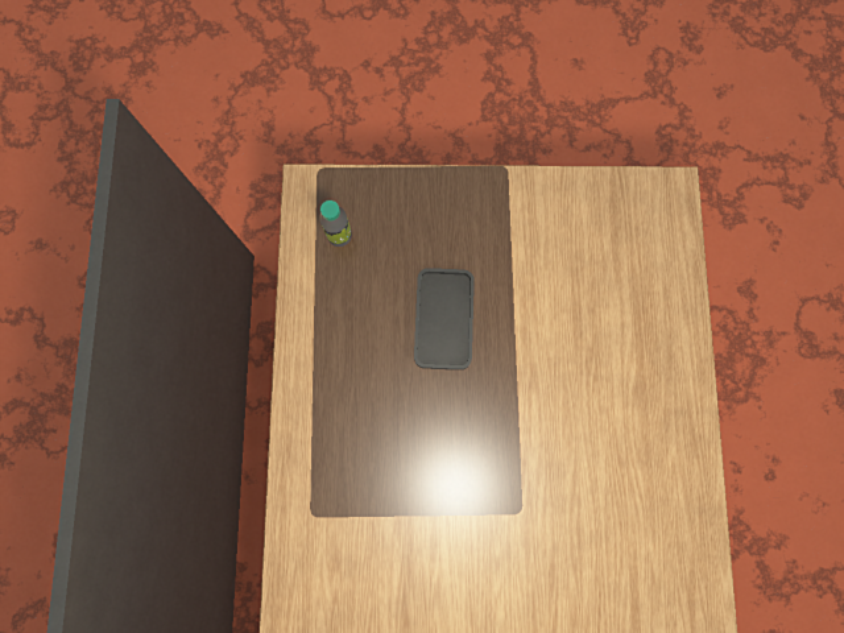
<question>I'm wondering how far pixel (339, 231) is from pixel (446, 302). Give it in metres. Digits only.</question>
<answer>0.224</answer>
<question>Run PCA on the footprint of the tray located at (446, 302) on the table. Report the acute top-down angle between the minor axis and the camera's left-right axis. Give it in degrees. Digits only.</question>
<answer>1</answer>
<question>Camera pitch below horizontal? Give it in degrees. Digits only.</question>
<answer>79</answer>
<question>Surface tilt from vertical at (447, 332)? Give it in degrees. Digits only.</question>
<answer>90</answer>
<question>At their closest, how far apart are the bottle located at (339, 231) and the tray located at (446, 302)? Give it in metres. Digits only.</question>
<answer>0.142</answer>
